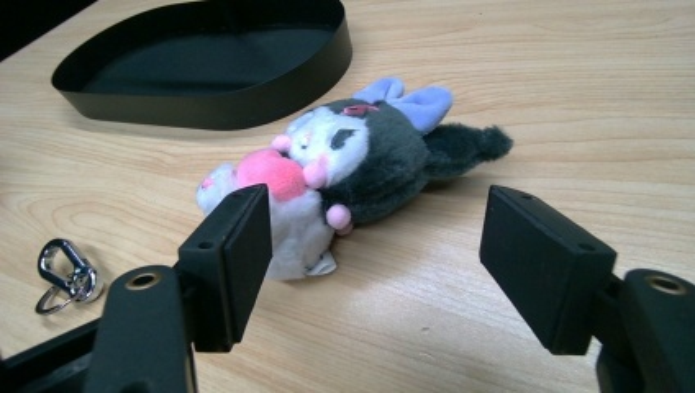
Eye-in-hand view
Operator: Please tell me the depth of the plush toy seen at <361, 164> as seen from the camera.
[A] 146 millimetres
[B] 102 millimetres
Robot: A
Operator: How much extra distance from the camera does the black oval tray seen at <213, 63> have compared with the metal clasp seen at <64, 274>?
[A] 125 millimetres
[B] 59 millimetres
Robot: A
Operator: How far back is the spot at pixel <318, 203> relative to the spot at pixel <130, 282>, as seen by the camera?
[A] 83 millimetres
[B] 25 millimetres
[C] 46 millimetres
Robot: A
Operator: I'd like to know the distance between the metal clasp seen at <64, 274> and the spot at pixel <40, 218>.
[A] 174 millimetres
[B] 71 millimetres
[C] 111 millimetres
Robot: B
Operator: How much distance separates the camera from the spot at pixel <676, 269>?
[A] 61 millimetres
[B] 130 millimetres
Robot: B
